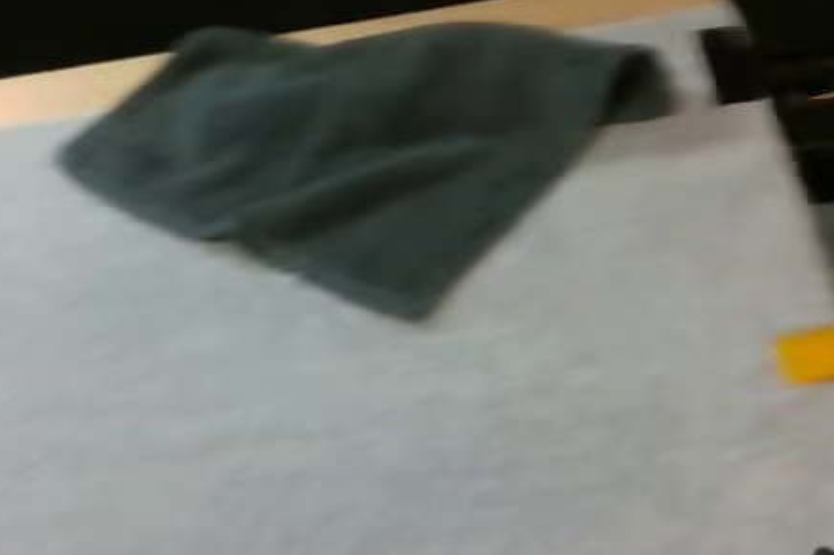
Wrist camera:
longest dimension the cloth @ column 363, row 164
30.1 centimetres
